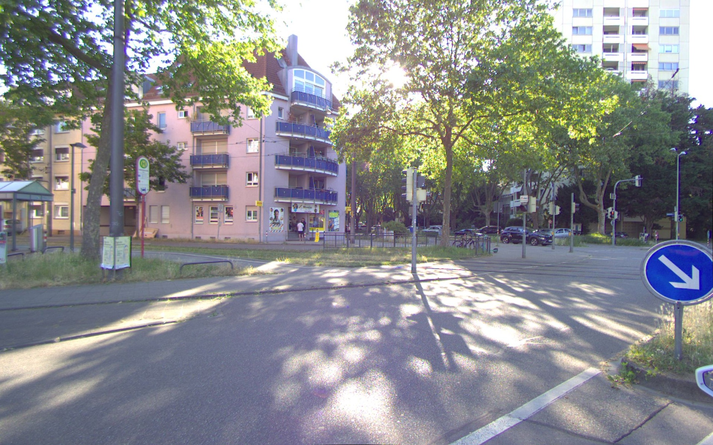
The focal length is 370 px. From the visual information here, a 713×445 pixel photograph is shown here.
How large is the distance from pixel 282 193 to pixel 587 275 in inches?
968

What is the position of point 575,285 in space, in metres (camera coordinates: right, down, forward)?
(5.67, 1.52, 9.59)

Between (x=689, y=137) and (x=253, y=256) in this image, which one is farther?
(x=689, y=137)

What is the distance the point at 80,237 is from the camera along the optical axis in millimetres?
12138

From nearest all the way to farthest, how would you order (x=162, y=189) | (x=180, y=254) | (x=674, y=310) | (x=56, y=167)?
(x=674, y=310) < (x=180, y=254) < (x=162, y=189) < (x=56, y=167)

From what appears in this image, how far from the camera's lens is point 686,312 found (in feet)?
16.7

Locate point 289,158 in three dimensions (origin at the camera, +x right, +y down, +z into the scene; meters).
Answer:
(-6.01, -5.56, 31.66)

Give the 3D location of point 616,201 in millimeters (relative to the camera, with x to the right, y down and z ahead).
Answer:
(36469, -3179, 51856)

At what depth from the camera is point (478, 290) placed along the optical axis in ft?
28.7

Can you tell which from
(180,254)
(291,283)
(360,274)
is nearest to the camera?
(291,283)

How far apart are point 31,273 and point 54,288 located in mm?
1803

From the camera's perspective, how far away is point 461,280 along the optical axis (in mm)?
10489

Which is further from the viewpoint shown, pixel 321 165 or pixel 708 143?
pixel 708 143

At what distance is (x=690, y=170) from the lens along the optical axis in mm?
44038

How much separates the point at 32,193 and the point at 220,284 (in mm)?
14324

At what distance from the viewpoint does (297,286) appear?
9094 millimetres

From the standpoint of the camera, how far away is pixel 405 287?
30.3 feet

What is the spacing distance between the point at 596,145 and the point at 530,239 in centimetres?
1328

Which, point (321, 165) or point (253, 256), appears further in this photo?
point (321, 165)

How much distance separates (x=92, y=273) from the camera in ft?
33.9

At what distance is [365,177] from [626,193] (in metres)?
35.3

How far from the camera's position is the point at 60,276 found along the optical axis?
9.73m

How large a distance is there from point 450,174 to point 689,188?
3922 cm
